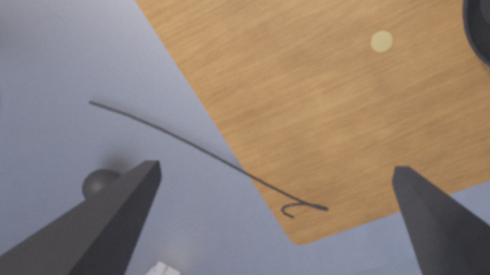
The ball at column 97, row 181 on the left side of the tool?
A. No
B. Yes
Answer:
B. Yes
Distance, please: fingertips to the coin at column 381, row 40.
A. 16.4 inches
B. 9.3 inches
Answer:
B. 9.3 inches
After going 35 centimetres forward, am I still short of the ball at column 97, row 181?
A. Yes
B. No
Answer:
B. No
